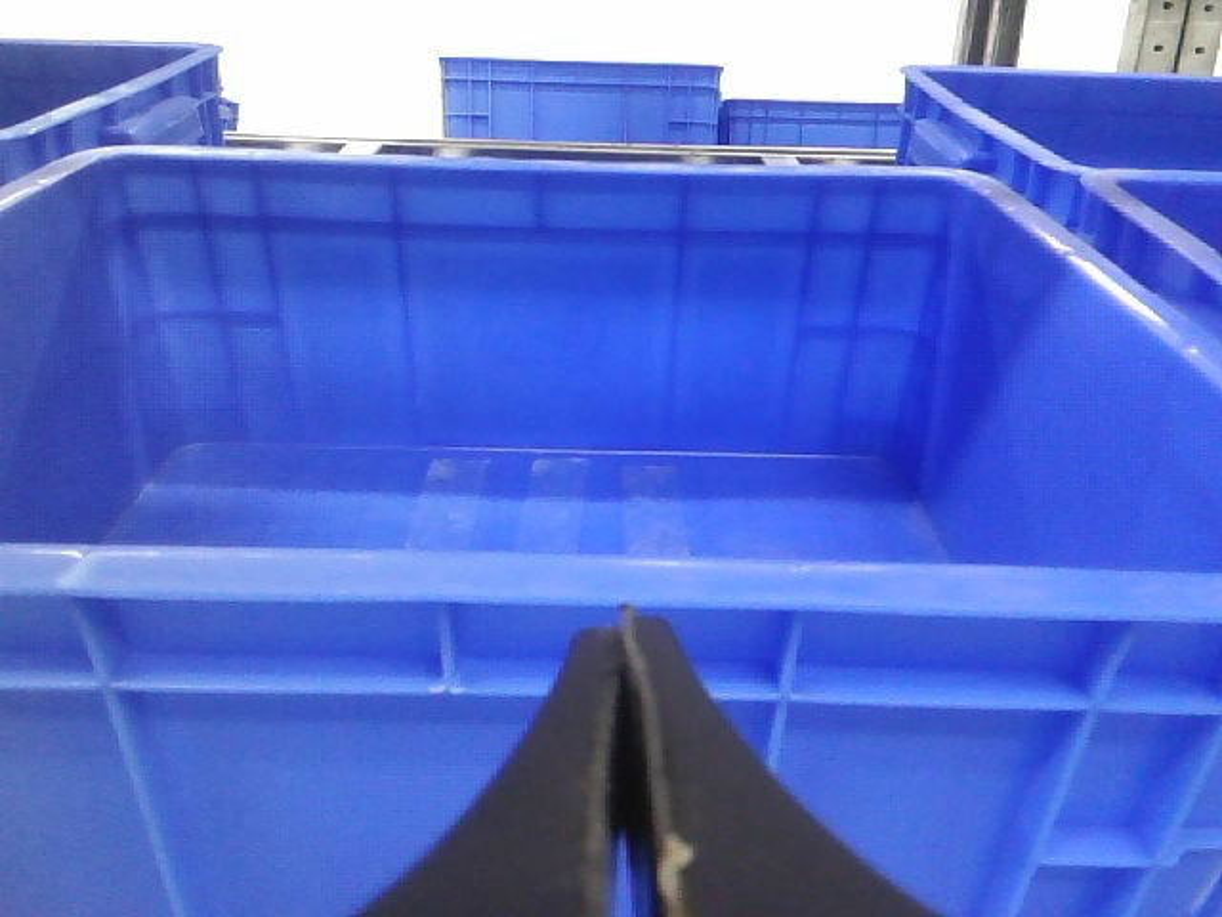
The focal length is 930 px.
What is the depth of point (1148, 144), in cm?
70.0
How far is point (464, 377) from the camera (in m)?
0.478
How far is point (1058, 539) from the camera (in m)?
0.336
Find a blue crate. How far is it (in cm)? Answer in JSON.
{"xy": [506, 100], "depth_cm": 123.1}
